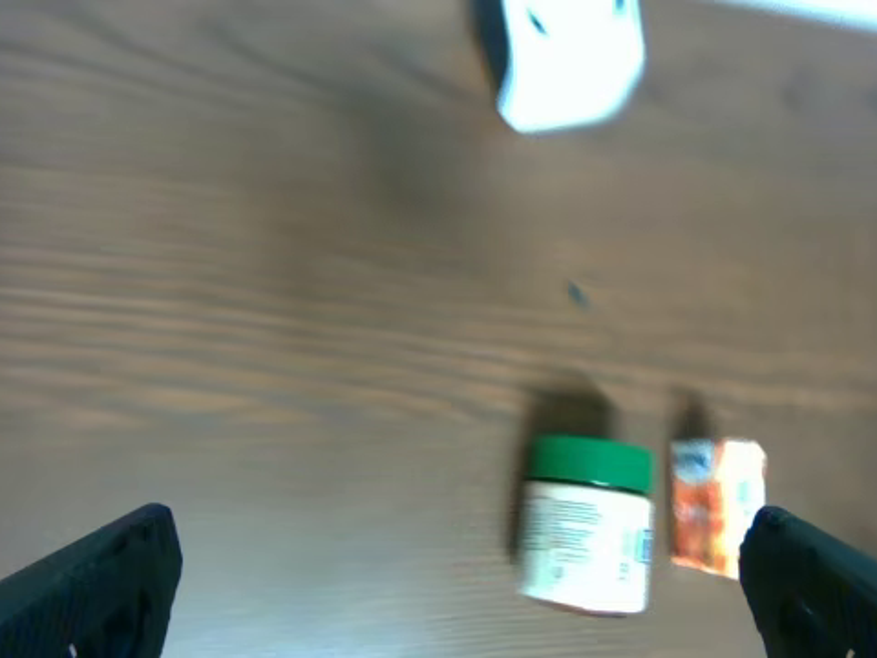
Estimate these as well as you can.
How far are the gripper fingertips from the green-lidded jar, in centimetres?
~21.7 cm

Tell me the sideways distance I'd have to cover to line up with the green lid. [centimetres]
right 6.6 cm

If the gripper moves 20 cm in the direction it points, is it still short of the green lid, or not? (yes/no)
no

